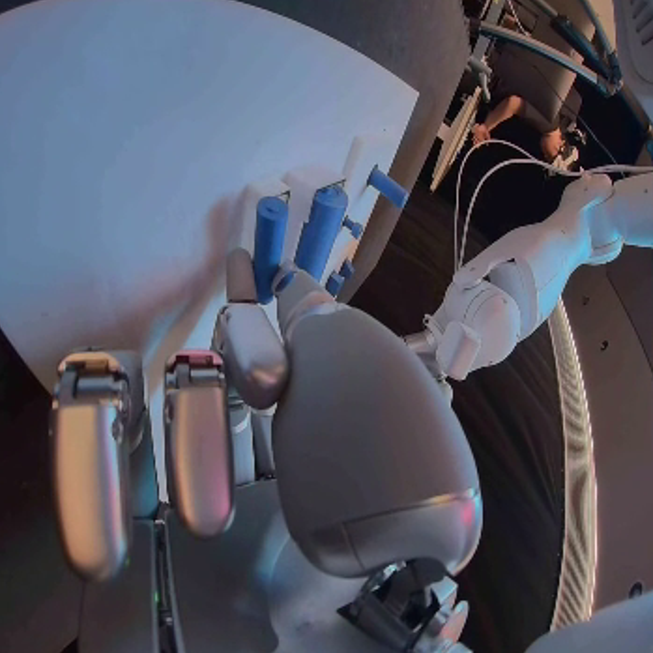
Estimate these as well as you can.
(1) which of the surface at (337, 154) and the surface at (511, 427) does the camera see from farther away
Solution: It's the surface at (511, 427).
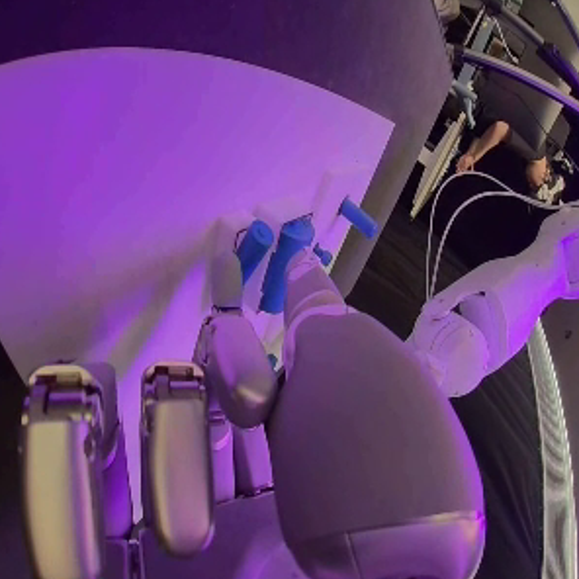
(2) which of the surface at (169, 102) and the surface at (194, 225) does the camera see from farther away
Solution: It's the surface at (194, 225).
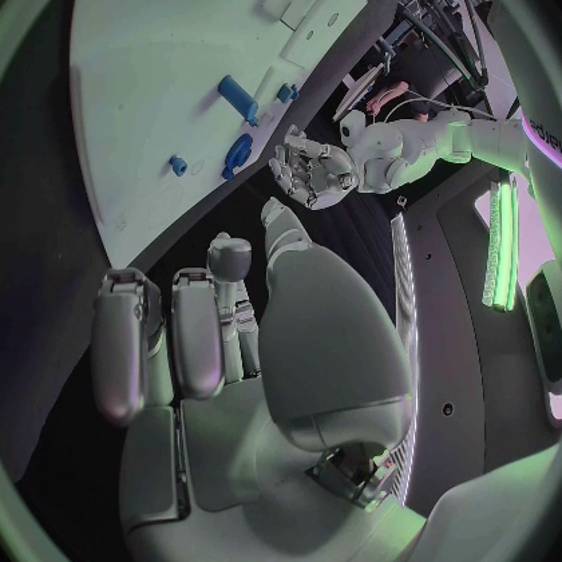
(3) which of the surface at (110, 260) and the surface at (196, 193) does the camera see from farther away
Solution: It's the surface at (196, 193).
